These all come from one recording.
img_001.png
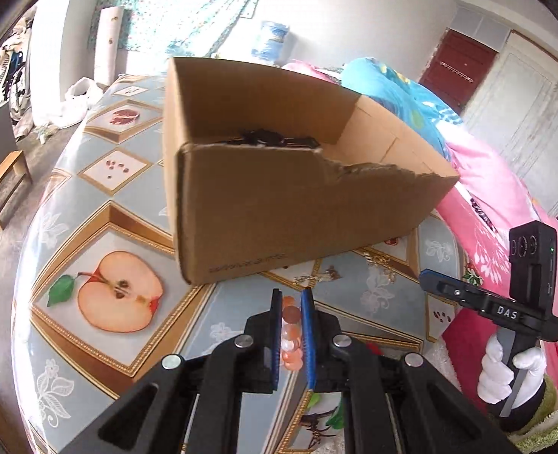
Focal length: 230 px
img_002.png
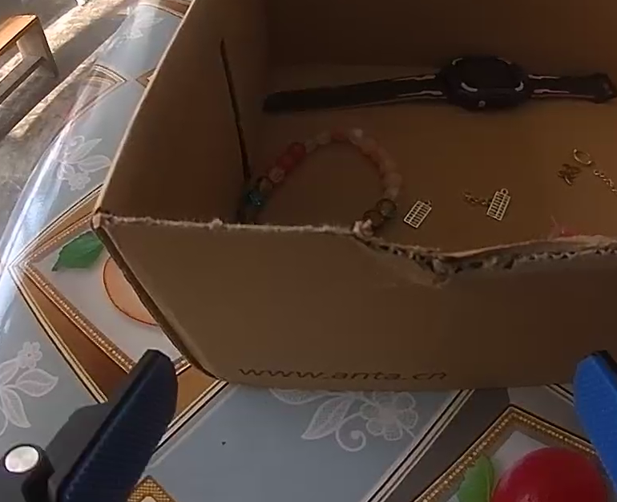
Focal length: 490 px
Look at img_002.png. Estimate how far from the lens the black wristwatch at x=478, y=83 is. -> Relative to the camera, the black wristwatch at x=478, y=83 sits at a depth of 0.272 metres.
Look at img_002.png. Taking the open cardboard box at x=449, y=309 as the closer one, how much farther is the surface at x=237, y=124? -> The range offset of the surface at x=237, y=124 beyond the open cardboard box at x=449, y=309 is 0.108 metres.
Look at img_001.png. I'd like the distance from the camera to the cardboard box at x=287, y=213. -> Looking through the camera, the cardboard box at x=287, y=213 is about 0.133 metres away.
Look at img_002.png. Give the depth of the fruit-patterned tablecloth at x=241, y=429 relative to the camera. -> Along the camera's viewing axis, the fruit-patterned tablecloth at x=241, y=429 is 0.189 metres out.
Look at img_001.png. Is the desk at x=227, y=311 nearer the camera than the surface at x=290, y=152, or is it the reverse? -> In the comparison between the desk at x=227, y=311 and the surface at x=290, y=152, the closer to the camera is the surface at x=290, y=152.
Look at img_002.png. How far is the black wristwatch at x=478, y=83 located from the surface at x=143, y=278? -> A string stretched from the black wristwatch at x=478, y=83 to the surface at x=143, y=278 would measure 0.233 metres.
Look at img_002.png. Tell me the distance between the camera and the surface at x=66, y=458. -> In camera coordinates, the surface at x=66, y=458 has a depth of 0.071 metres.
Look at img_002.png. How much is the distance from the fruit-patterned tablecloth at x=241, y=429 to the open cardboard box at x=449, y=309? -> The direct distance between the fruit-patterned tablecloth at x=241, y=429 and the open cardboard box at x=449, y=309 works out to 0.108 metres.
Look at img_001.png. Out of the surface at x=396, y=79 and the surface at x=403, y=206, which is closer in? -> Looking at the surface at x=396, y=79 and the surface at x=403, y=206, the camera sits closer to the surface at x=403, y=206.
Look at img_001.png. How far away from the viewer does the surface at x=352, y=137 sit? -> The surface at x=352, y=137 is at a depth of 0.370 metres.
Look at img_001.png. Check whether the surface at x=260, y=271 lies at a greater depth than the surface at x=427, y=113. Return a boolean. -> False
